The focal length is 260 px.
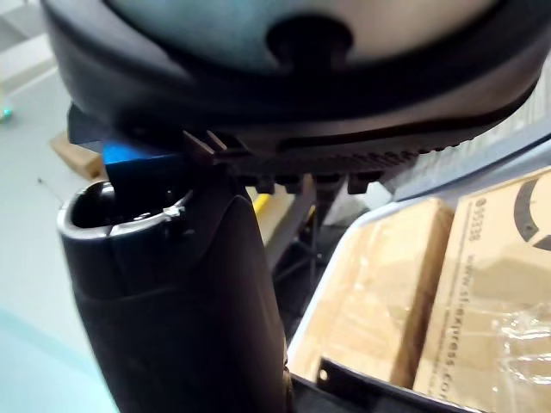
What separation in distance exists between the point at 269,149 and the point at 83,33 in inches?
1.52

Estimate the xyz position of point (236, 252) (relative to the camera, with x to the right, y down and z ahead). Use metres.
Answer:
(-0.011, 0.010, 0.062)

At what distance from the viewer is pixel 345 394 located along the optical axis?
0.443 feet

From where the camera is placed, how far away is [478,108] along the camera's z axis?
5.2cm

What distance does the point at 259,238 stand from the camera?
7.6 centimetres

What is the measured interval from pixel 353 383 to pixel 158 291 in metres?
0.12

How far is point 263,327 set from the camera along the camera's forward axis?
71mm

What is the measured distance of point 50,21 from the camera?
4.3 centimetres

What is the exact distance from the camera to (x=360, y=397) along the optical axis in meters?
0.13

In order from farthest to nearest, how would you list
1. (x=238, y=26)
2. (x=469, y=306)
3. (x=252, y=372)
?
(x=469, y=306)
(x=252, y=372)
(x=238, y=26)

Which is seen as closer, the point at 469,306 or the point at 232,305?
the point at 232,305

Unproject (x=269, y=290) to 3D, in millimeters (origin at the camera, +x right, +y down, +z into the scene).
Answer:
(-3, 24, 76)

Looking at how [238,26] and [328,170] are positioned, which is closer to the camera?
[238,26]

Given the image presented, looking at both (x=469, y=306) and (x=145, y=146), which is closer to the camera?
(x=145, y=146)

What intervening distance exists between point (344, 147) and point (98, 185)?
0.06m

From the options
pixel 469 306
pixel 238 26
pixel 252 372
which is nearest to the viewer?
pixel 238 26

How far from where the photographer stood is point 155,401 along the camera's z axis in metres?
0.06

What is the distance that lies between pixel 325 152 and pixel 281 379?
70 mm

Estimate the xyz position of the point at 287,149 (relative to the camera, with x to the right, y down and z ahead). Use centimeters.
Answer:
(0.2, -1.4, 6.2)

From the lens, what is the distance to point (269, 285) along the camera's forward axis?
0.251ft

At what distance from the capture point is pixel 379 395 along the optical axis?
12.0cm

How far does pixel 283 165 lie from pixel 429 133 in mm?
34
